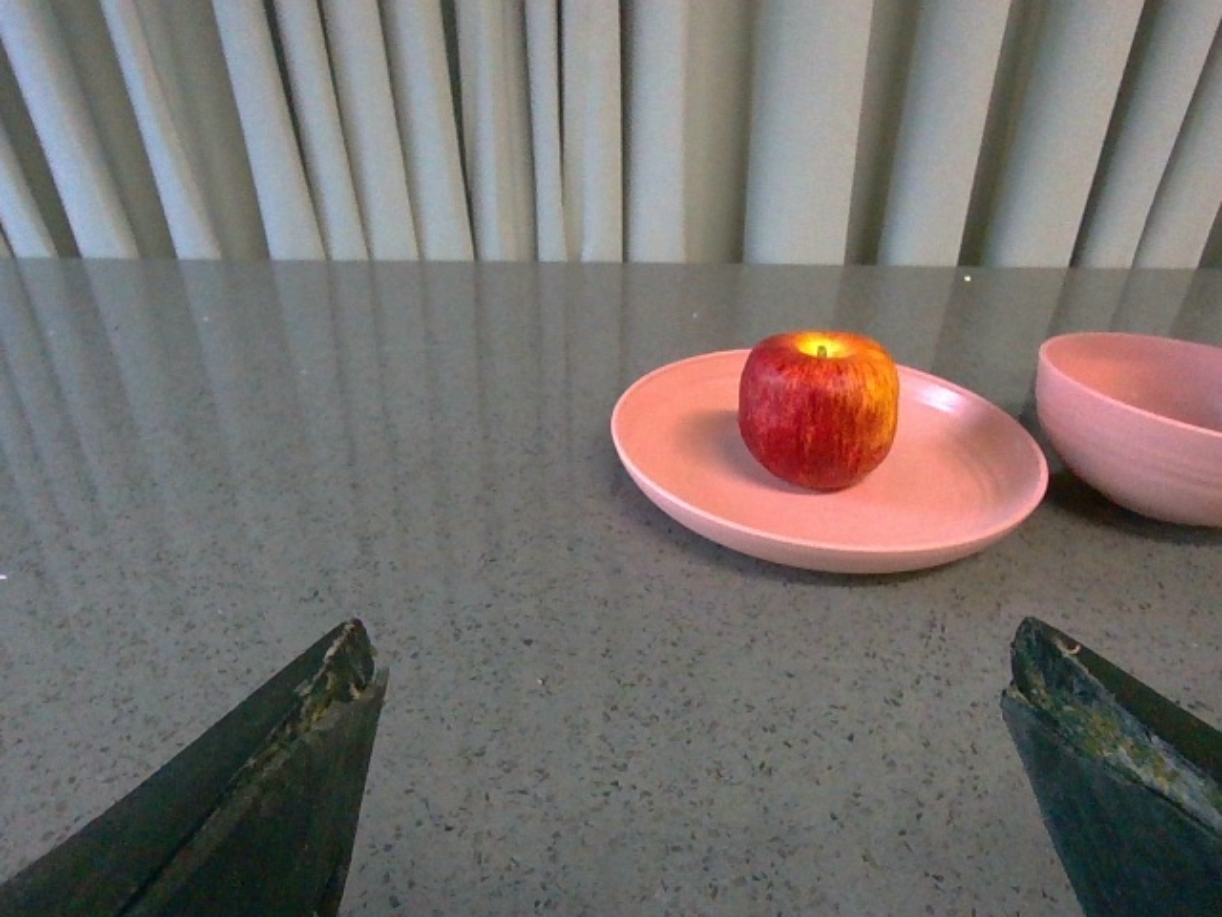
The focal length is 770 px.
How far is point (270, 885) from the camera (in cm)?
7.5
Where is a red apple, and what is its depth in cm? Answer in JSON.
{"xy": [820, 409], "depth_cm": 31.4}
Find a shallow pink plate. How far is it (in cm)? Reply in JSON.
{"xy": [955, 488], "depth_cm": 34.6}
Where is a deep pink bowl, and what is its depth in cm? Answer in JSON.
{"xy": [1137, 423], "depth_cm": 29.6}
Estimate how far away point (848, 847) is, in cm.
20.0
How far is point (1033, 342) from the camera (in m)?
0.55
